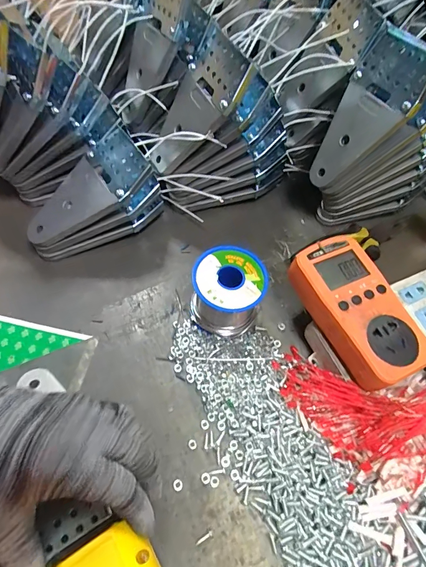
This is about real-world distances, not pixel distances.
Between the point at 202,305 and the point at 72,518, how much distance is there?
19.4cm

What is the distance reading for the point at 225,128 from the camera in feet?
1.10

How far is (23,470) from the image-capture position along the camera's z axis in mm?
201

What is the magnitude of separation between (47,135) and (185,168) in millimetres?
134

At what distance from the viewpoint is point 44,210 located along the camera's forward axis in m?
0.35

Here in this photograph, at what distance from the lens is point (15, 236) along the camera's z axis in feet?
1.24

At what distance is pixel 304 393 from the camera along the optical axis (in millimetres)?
306

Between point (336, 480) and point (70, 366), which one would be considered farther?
point (70, 366)

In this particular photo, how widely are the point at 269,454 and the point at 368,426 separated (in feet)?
0.27

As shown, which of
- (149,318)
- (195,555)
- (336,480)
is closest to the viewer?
(195,555)

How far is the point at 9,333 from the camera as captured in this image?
0.33 metres

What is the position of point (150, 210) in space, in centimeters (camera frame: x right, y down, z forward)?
(-6.8, -7.9, 38.3)

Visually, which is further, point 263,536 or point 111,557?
point 263,536

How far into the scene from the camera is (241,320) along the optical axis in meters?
0.33

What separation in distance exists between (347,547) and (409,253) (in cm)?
31.2

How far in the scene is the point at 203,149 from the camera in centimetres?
35.3

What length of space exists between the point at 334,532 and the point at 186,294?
0.24 metres

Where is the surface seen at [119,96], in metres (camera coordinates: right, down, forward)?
(-0.098, -0.197, 0.370)

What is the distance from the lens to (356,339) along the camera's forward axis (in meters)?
0.28

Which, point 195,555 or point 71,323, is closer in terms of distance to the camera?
point 195,555

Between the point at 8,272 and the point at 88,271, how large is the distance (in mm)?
81

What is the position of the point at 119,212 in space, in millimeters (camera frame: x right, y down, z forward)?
(-94, -71, 354)

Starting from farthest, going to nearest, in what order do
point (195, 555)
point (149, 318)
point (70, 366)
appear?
point (149, 318) → point (70, 366) → point (195, 555)
